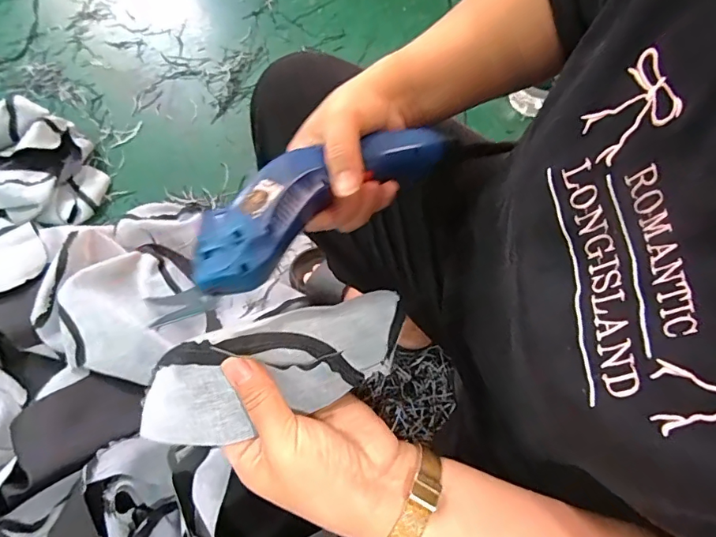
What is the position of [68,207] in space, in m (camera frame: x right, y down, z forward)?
(-0.538, -0.114, 0.874)

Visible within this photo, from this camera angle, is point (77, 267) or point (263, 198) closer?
point (263, 198)

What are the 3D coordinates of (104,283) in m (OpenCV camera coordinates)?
(-0.379, 0.023, 0.703)

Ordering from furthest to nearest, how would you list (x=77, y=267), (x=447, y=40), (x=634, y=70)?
(x=77, y=267) → (x=447, y=40) → (x=634, y=70)

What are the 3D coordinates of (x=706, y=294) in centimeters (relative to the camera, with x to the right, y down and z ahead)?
(14.7, 1.1, 19.9)

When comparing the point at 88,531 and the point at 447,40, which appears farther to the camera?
the point at 88,531

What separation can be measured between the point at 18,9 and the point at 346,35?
0.755 m

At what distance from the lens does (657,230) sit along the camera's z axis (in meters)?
0.224

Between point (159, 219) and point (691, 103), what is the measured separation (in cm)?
82.2

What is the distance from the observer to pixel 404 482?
26.1 cm

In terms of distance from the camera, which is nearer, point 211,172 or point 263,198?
point 263,198

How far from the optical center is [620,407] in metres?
0.209

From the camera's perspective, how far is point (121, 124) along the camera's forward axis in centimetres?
97.3

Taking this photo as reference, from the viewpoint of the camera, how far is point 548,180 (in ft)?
0.854

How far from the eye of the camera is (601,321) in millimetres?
229

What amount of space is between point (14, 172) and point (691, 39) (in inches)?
40.21

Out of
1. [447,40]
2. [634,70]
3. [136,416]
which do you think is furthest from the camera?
[136,416]

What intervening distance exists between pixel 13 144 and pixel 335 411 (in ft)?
3.029

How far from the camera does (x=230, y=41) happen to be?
1.050m

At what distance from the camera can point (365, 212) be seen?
34.6cm

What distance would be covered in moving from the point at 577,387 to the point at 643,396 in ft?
0.099

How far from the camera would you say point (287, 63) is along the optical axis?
0.477m

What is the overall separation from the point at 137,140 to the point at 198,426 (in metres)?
0.829
